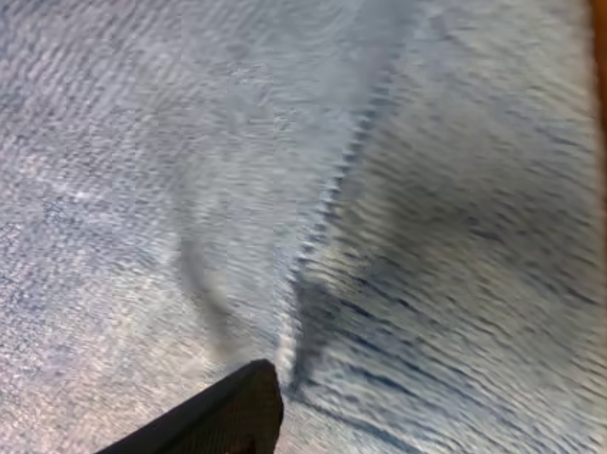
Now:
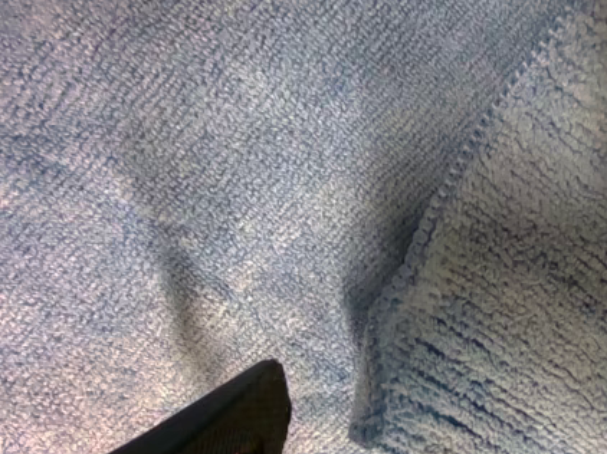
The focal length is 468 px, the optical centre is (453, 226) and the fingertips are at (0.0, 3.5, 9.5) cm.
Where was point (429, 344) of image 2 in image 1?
[354, 305]
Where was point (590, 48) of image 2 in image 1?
out of view
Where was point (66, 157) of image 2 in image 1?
out of view
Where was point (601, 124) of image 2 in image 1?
[497, 71]
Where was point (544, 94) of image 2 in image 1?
[437, 44]
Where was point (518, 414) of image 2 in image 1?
[452, 372]
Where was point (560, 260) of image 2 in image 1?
[478, 215]
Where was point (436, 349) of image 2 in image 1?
[363, 310]
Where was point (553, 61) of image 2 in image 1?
[440, 10]
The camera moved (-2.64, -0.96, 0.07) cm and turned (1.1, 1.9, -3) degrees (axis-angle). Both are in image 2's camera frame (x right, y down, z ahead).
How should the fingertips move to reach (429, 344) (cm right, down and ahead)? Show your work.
Match in image 1: (354, 305)
Lens distortion: small
Corrected for the turn = (354, 305) rotated by (-1.1, -1.9, 3) degrees = (333, 309)
Parallax in x = 333 - 429 = -96 px
Pixels from centre = 333 - 453 = -120 px
Depth = (focal length * move right - pixels from centre * move ahead) / parallax = (468 * (-2.64) - (-120) * 0.07) / (-96) = (-1235.52 - (-8.4)) / (-96) = -1227.12 / (-96) = 12.8 cm
Right of the camera = (x - centre x) * depth / focal length = (429 - 453) * 12.8 / 468 = -0.7 cm
Down from the camera = (y - centre y) * depth / focal length = (344 - 226) * 12.8 / 468 = 3.2 cm
Offset = (right, down, depth) - fingertips = (-0.7, 3.2, 12.8) - (0.0, 3.5, 9.5) = (-0.7, -0.3, 3.3) cm
Between the fingers? no
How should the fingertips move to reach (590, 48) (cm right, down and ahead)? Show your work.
Match in image 1: out of view, so can't triangulate
Estimated depth: about 11.3 cm
Right of the camera = (x - centre x) * depth / focal length = (590 - 453) * 11.3 / 468 = 3.3 cm
Down from the camera = (y - centre y) * depth / focal length = (48 - 226) * 11.3 / 468 = -4.3 cm
Offset = (right, down, depth) - fingertips = (3.3, -4.3, 11.3) - (0.0, 3.5, 9.5) = (3.3, -7.8, 1.8) cm
Between the fingers? no
